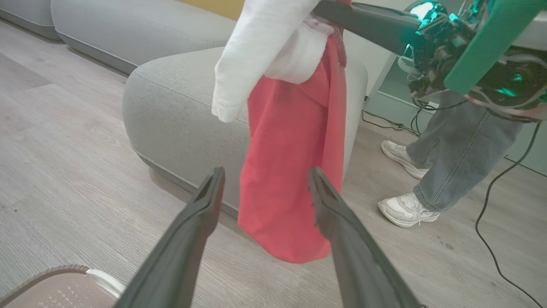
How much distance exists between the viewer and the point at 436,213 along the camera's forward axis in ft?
2.529

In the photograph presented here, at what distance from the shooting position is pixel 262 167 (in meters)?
0.233

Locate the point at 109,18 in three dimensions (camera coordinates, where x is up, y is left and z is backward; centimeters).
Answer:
(63.1, 79.2, -98.3)

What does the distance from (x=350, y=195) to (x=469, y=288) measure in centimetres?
45.6

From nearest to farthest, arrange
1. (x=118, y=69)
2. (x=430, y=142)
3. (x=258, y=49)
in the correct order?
(x=258, y=49) < (x=430, y=142) < (x=118, y=69)

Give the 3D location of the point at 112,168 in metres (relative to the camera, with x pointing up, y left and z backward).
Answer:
(-0.068, 0.514, -0.662)

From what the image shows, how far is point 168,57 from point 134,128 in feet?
0.675

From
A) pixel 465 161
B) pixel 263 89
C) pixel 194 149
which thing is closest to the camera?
pixel 263 89

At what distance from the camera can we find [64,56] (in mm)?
1178

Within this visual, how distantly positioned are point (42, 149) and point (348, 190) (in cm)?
109.4

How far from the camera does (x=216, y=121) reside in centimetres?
42.8

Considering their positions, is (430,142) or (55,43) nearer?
(430,142)

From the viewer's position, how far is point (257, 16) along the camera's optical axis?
0.145 m

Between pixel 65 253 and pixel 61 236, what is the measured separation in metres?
0.048

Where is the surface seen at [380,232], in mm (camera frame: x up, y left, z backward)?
(-295, -377, -711)

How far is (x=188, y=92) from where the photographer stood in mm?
453

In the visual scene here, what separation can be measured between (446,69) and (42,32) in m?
2.089

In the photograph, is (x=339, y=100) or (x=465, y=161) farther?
(x=465, y=161)

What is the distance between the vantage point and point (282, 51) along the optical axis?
0.167 m

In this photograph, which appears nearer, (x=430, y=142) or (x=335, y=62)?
(x=335, y=62)

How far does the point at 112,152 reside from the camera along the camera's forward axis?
71.3 cm

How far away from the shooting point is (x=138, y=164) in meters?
0.698

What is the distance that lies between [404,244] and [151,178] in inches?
34.28
